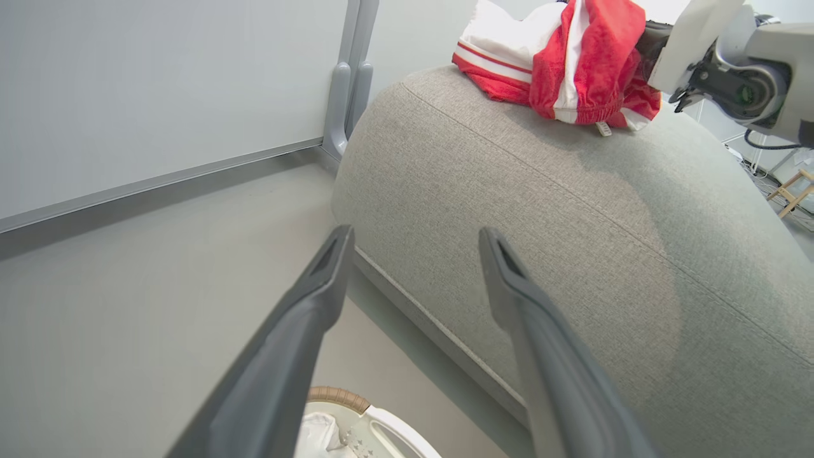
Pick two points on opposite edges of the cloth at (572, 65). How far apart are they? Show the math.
Actual span ≈ 17.9 cm
Endpoints: (457, 65), (640, 65)
Span in pixels = 640 - 457 = 183 px
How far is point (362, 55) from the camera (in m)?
0.62
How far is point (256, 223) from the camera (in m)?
0.54
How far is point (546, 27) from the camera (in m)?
0.30
